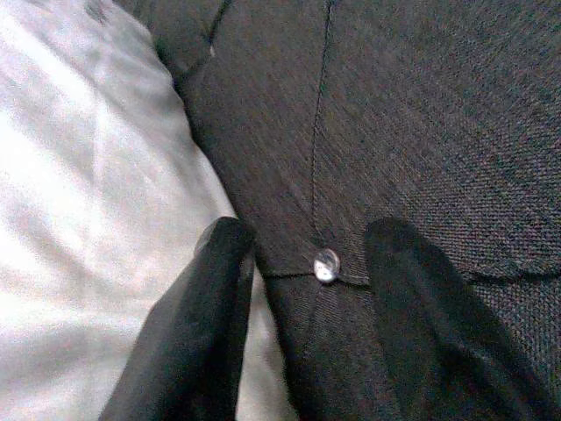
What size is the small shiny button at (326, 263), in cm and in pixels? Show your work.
Real size ≈ 1.8 cm
Edge pixels: (326, 248), (326, 283)
Apparent size = 283 − 248 = 35 px
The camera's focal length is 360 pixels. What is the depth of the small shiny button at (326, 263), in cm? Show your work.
Distance = focal length × real size / apparent size = 360 × 1.8 / 35 = 18.5 cm
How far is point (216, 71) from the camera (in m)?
0.298
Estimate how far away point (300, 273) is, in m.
0.198
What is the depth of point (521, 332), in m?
0.105
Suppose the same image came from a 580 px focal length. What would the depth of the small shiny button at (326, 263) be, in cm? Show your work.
Distance = focal length × real size / apparent size = 580 × 1.8 / 35 = 29.8 cm
